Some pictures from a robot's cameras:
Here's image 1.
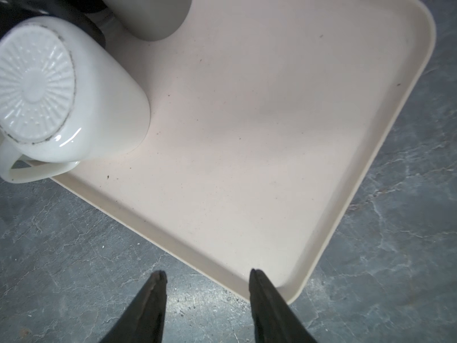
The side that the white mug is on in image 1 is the left.
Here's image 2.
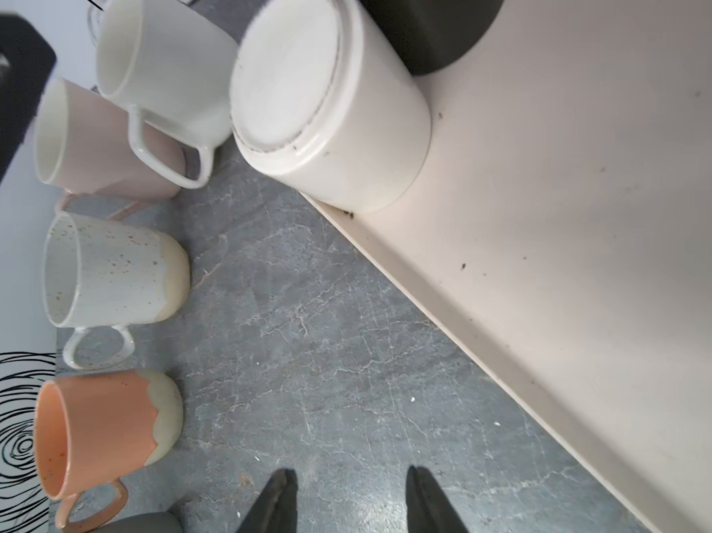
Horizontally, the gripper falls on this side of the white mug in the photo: right
